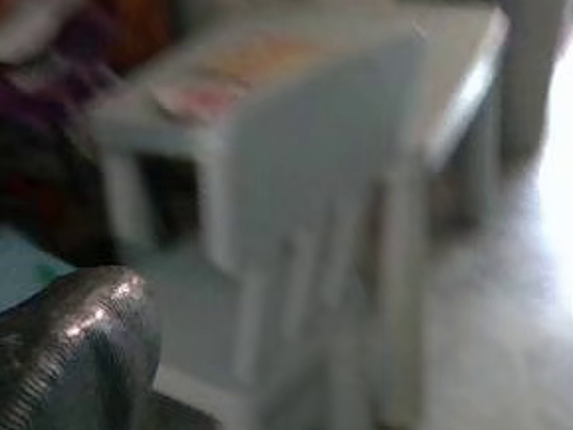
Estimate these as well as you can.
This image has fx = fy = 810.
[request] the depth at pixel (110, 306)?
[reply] 3.5 inches
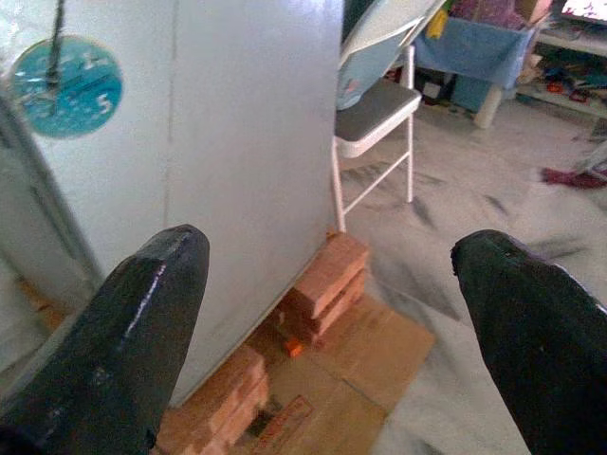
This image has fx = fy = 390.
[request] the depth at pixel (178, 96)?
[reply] 14.3 inches
